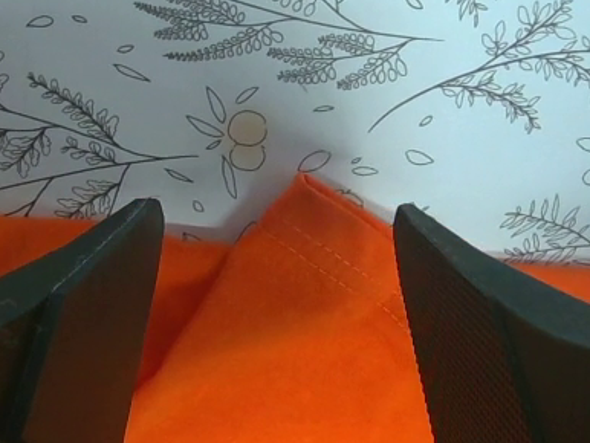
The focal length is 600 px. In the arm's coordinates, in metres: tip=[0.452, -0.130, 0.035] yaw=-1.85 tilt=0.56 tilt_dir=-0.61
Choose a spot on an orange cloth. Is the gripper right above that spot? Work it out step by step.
Orange cloth: at (278, 388)
Spot straight below the gripper: (260, 185)
Error right in the image ≈ 0.003 m
Error up in the image ≈ -0.062 m
Image right, in the arm's axes = (cos(yaw), sin(yaw)) = (cos(-1.85), sin(-1.85)) = (-0.276, -0.961)
Image up, in the arm's axes = (-sin(yaw), cos(yaw)) = (0.961, -0.276)
Move = error right × image right + error up × image up = 0.003 × (-0.276, -0.961) + (-0.062) × (0.961, -0.276) = (-0.060, 0.014) m
Goal = tip + move = (0.452, -0.130) + (-0.060, 0.014) = (0.392, -0.116) m
Length of the move = √((-0.060)² + 0.014²) = 0.062 m
Lined up (within 0.02 m)? 0.062 ≥ 0.02, so no
